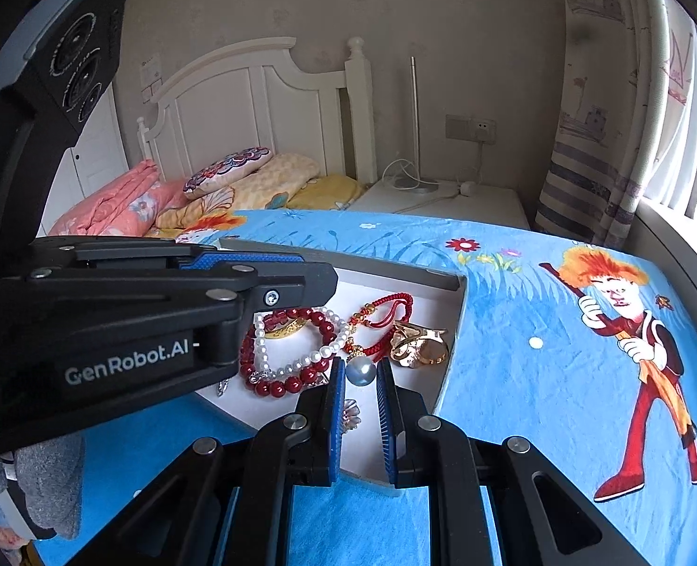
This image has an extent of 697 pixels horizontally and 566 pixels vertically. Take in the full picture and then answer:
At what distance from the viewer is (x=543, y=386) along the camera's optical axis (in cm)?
16.3

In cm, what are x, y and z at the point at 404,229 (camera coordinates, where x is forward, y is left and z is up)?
(36.1, -7.1, 6.9)

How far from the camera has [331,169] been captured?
1102 mm

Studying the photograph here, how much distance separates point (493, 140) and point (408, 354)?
37.67 inches

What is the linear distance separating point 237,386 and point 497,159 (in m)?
1.036

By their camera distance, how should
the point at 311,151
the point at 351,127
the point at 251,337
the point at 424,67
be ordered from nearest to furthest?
the point at 251,337, the point at 424,67, the point at 351,127, the point at 311,151

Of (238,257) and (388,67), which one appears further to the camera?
(388,67)

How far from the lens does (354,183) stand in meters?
1.016

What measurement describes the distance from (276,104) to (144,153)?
113.5 centimetres

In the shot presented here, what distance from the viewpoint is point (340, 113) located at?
0.950 metres

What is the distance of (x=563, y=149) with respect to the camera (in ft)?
1.738

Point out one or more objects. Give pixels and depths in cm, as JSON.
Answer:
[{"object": "blue sheet", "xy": [520, 409], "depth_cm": 15.4}]

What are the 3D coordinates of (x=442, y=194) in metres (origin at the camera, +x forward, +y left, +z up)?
(0.845, -0.291, 0.278)

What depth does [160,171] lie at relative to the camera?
148.0cm

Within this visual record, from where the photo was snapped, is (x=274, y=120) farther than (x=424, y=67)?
Yes

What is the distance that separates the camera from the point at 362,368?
0.388 feet

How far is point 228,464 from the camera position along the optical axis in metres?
0.063
